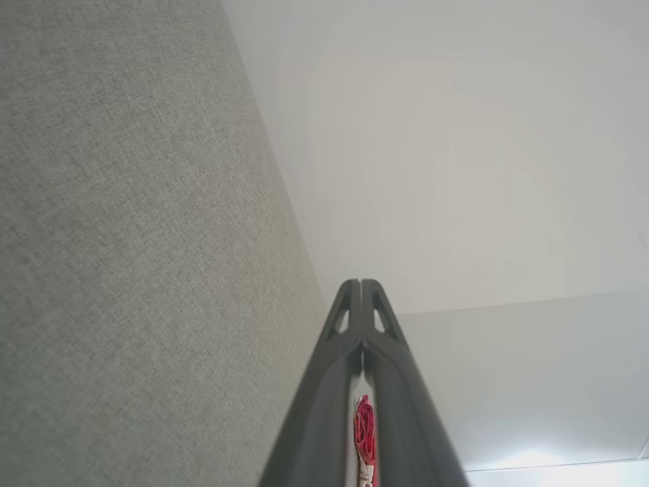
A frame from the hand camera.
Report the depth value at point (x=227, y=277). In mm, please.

253 mm.

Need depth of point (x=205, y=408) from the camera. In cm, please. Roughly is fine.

21 cm.

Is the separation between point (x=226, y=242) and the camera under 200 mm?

No.

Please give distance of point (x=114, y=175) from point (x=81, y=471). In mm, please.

131 mm.

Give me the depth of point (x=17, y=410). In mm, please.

127 mm.

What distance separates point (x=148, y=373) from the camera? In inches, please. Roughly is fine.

7 in.

